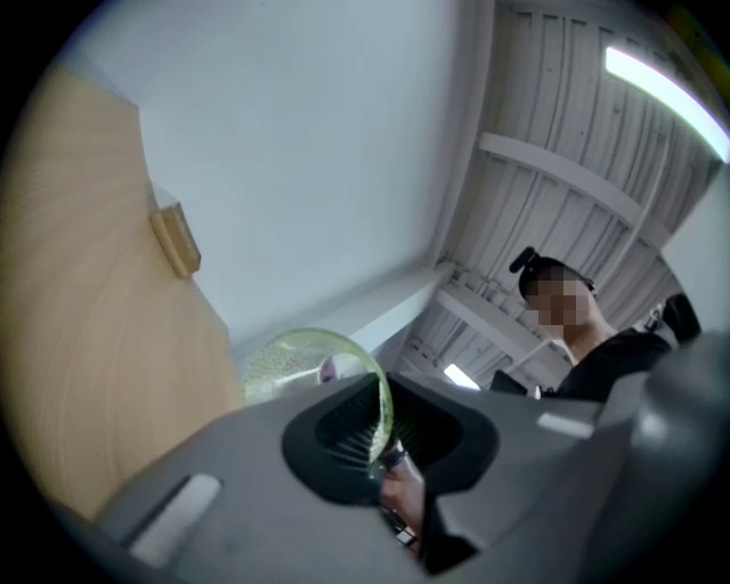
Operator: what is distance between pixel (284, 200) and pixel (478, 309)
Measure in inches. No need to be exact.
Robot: 75 in
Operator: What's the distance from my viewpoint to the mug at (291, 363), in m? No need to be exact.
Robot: 0.12 m
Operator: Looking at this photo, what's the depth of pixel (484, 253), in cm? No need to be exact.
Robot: 154 cm
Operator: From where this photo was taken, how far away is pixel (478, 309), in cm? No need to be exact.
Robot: 165 cm
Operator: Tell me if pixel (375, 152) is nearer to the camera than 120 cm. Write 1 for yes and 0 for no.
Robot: 1
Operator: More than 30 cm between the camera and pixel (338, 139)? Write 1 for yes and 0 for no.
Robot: 1
